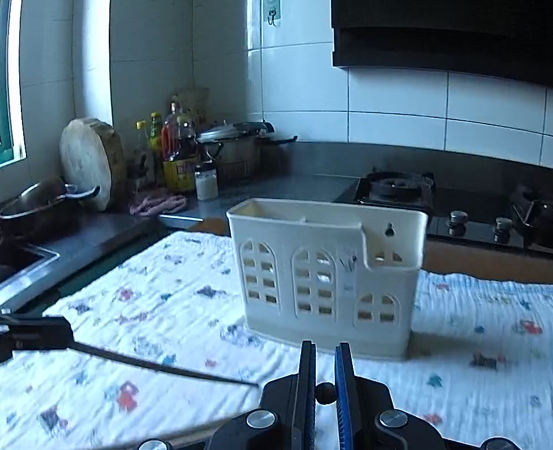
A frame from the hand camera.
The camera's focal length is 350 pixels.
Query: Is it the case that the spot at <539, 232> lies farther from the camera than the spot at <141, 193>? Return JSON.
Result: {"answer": false}
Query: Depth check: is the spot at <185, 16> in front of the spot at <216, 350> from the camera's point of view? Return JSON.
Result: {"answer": false}
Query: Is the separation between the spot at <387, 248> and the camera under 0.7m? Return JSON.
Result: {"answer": true}
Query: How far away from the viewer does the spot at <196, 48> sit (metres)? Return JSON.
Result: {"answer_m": 1.307}
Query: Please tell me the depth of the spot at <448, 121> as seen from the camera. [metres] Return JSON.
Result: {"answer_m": 0.981}
